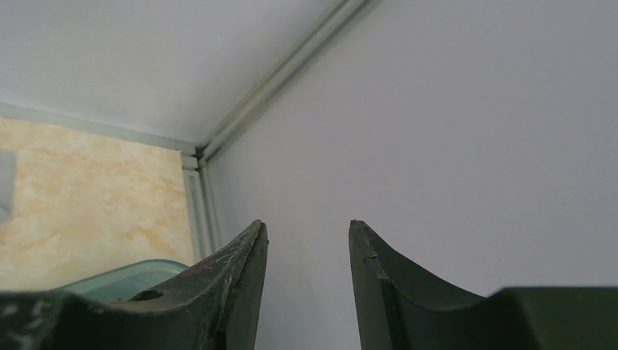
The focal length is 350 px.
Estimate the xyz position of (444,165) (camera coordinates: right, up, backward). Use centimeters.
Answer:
(14.4, 1.0, -36.9)

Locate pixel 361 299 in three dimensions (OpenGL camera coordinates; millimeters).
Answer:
(16, -38, -108)

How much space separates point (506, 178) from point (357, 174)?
175 mm

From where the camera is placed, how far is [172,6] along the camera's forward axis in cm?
42.5

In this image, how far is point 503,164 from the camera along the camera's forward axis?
0.33 meters

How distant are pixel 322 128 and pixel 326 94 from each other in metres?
0.05

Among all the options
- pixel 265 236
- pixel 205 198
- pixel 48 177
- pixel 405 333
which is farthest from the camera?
pixel 205 198

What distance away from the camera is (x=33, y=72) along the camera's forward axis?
45.2cm

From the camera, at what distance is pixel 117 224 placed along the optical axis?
0.48m

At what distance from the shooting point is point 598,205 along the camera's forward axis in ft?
0.90

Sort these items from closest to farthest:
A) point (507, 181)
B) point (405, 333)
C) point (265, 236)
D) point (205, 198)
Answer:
1. point (405, 333)
2. point (265, 236)
3. point (507, 181)
4. point (205, 198)

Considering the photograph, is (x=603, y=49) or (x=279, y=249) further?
(x=279, y=249)

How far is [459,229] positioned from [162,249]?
39.8cm

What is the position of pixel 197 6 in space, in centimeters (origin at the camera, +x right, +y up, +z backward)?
(-13.7, 20.7, -43.6)

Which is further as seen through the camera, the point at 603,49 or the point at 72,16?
the point at 72,16

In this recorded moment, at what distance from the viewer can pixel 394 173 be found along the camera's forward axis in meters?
0.41

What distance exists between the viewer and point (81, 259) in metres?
0.43

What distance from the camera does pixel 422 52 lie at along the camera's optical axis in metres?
0.41

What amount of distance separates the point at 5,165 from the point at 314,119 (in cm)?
38.7

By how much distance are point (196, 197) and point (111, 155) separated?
0.15 meters

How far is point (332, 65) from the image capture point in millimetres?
502

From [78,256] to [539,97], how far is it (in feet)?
1.75

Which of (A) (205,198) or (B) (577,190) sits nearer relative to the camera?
(B) (577,190)
